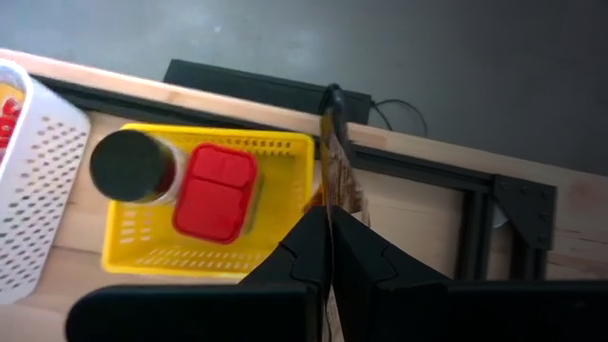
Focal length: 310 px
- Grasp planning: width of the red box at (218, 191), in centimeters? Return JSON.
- {"value_cm": 4.7}
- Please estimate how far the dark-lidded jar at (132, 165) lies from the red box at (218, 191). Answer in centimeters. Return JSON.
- {"value_cm": 5.5}
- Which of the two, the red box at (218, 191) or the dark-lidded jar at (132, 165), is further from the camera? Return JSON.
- {"value": "red box"}
